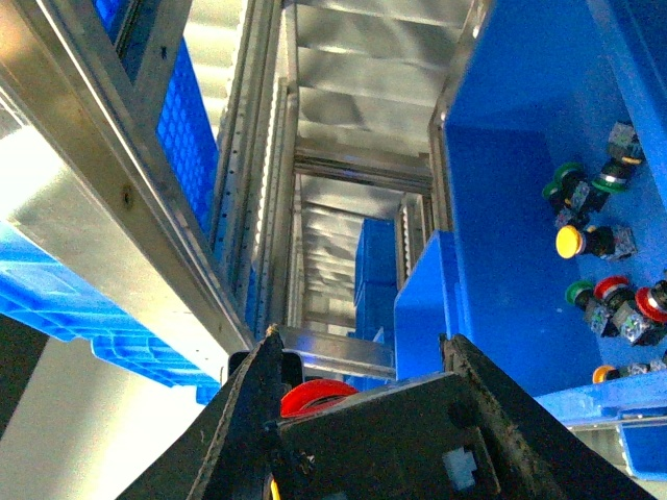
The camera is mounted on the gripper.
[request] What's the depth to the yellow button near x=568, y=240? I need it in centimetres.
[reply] 47
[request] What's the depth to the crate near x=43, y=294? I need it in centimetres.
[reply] 40
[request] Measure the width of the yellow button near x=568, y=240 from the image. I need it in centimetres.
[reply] 3
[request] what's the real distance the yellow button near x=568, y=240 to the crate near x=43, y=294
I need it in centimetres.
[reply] 56
